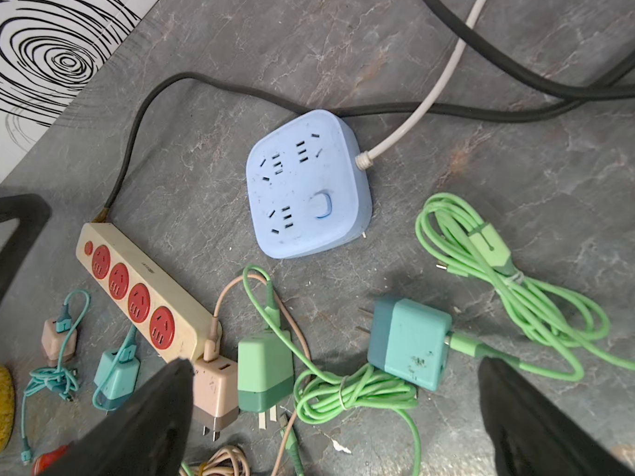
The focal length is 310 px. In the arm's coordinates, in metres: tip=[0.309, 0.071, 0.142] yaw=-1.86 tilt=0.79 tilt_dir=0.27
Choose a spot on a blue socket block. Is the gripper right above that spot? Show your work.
Blue socket block: pixel (310, 185)
Going straight down, the gripper lands at: (422, 316)
Offset right in the picture ≈ -0.078 m
Offset up in the picture ≈ 0.082 m
Picture right, in the arm's axes = (cos(yaw), sin(yaw)) = (cos(-1.86), sin(-1.86)) = (-0.285, -0.958)
Picture up, in the arm's axes = (-sin(yaw), cos(yaw)) = (0.958, -0.285)
Move = offset right × picture right + offset up × picture up = -0.078 × (-0.285, -0.958) + 0.082 × (0.958, -0.285) = (0.101, 0.051) m
Goal = tip + move = (0.309, 0.071) + (0.101, 0.051) = (0.410, 0.122) m
Distance to move = √(0.101² + 0.051²) = 0.113 m
Lined up (within 0.02 m)? 0.113 ≥ 0.02, so no
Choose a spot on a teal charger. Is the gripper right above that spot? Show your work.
Teal charger: pixel (412, 349)
Going straight down, the gripper lands at: (422, 316)
Offset right in the picture ≈ -0.006 m
Offset up in the picture ≈ -0.018 m
Picture right, in the arm's axes = (cos(yaw), sin(yaw)) = (cos(-1.86), sin(-1.86)) = (-0.285, -0.958)
Picture up, in the arm's axes = (-sin(yaw), cos(yaw)) = (0.958, -0.285)
Move = offset right × picture right + offset up × picture up = -0.006 × (-0.285, -0.958) + (-0.018) × (0.958, -0.285) = (-0.016, 0.011) m
Goal = tip + move = (0.309, 0.071) + (-0.016, 0.011) = (0.293, 0.082) m
Distance to move = √((-0.016)² + 0.011²) = 0.019 m
Lined up (within 0.02 m)? 0.019 < 0.02, so yes
